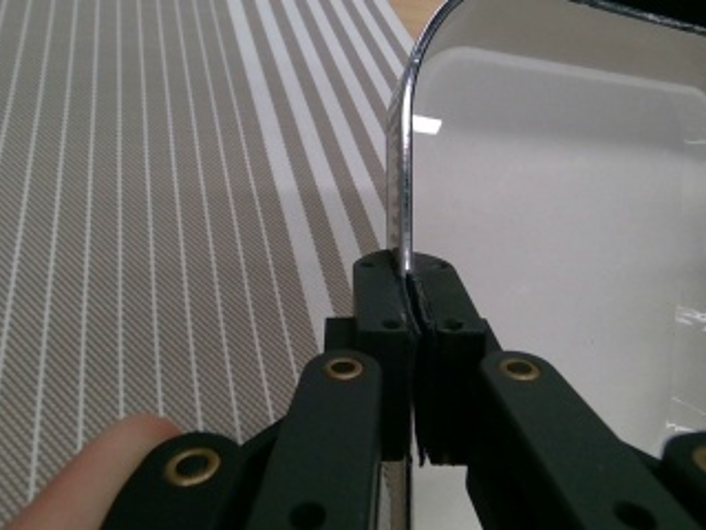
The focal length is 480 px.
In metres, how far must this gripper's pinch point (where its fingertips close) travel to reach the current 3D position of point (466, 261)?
0.034

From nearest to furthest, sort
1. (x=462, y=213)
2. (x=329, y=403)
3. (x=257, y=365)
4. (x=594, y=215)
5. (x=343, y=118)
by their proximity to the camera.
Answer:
(x=329, y=403), (x=462, y=213), (x=594, y=215), (x=257, y=365), (x=343, y=118)

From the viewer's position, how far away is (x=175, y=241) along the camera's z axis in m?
0.216

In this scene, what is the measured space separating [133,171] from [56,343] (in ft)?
0.316

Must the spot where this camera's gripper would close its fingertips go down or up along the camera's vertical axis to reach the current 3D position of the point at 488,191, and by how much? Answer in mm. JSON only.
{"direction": "up", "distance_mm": 29}

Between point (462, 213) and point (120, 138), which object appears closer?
point (462, 213)

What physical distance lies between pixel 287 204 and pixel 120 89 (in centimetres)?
12.2

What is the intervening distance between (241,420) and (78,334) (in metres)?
0.070

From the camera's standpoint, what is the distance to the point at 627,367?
6.36 inches

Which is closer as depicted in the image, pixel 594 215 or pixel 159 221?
pixel 594 215

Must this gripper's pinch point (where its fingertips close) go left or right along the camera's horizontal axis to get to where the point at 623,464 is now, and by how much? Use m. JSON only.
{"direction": "right", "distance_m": 0.018}

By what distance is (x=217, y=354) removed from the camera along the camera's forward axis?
189 mm

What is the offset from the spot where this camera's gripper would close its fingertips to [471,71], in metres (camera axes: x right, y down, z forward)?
(0.025, -0.066, 0.034)

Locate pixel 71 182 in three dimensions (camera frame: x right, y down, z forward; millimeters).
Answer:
(-131, -39, 222)

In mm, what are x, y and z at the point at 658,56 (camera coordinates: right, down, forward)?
(103, -71, 159)

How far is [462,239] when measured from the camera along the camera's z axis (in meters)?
0.138

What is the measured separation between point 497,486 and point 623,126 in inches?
5.84

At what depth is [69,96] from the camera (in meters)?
0.257

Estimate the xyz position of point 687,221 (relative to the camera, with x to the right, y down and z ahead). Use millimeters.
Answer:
(120, -15, 169)

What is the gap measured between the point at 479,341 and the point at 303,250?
6.40 inches

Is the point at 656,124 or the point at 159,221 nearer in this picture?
the point at 656,124

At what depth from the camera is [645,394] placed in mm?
163

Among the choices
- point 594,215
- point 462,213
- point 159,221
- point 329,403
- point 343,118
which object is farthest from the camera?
point 343,118

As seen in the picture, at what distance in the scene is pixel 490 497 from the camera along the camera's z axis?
0.226ft

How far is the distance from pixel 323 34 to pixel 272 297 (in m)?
0.252

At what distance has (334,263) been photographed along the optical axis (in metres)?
0.232

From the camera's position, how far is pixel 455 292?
0.292 feet
